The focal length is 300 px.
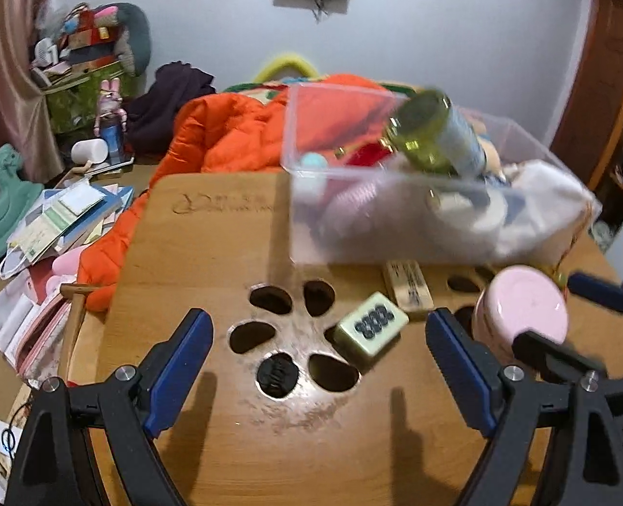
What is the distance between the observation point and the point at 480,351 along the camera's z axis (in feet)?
0.264

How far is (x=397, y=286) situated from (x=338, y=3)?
1.727 m

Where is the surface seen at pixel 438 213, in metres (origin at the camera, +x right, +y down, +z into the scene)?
(0.074, -0.022, 0.161)

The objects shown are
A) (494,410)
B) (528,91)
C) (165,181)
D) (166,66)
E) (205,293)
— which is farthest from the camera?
(528,91)

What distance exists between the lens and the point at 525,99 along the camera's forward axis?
62.47 inches

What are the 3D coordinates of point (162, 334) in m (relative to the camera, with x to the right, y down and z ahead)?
(-0.083, 0.047, 0.148)

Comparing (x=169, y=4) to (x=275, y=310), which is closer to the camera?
(x=275, y=310)

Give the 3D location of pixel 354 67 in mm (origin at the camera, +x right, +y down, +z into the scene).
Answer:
(248, -1096, 1499)

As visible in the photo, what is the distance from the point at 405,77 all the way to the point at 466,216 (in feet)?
5.945

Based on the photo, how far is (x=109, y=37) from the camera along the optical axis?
981 mm

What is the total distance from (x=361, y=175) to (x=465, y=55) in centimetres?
200.0

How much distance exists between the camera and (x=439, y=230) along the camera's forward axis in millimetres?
173

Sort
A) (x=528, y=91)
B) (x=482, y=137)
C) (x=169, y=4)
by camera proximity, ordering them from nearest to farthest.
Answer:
(x=482, y=137) < (x=169, y=4) < (x=528, y=91)

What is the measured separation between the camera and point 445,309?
0.347ft

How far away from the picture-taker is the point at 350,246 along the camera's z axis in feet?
0.591

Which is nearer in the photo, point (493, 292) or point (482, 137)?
point (493, 292)

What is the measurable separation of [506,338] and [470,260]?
0.086 metres

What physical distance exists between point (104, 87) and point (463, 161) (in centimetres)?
113.1

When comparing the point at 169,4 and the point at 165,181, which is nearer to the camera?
the point at 165,181

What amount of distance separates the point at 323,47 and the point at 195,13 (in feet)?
2.549

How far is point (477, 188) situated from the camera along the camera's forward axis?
14.3cm

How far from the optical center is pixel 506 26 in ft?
3.927

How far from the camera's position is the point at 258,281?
18.0 centimetres
